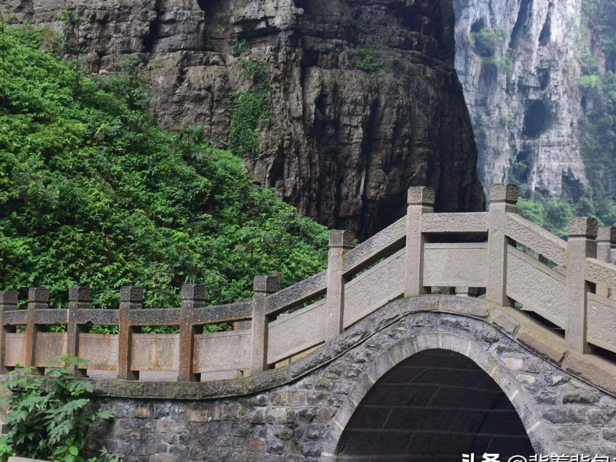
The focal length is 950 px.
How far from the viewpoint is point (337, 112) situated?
2487cm

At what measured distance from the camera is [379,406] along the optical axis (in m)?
9.59

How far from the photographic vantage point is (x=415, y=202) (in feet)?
29.9

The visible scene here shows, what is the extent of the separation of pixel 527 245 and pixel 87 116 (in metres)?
14.9

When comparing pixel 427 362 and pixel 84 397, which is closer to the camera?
pixel 427 362

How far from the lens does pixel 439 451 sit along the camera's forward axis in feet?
35.7

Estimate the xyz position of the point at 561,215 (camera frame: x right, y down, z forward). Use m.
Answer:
(14.83, -0.92, 55.96)

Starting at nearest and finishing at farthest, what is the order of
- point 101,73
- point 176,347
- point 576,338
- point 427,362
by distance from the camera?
point 576,338, point 427,362, point 176,347, point 101,73

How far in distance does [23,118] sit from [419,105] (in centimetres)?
1118

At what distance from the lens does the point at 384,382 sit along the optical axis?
9.33 metres

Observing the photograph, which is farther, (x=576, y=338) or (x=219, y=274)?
(x=219, y=274)

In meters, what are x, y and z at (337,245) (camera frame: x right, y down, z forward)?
(0.30, 0.14, 9.74)

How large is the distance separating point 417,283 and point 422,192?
0.87m

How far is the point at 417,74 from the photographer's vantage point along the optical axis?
87.2 feet

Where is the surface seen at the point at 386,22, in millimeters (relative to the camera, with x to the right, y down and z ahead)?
(2248, -5966, 27121)

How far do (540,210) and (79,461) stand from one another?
157ft

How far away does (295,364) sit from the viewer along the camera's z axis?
9842 mm

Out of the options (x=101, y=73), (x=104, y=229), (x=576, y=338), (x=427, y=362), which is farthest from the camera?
(x=101, y=73)

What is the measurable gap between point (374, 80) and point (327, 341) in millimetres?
16656

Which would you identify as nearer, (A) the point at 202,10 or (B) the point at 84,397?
(B) the point at 84,397

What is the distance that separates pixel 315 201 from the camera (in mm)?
24117

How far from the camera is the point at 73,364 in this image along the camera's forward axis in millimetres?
11452

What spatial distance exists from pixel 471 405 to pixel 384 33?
1770 cm
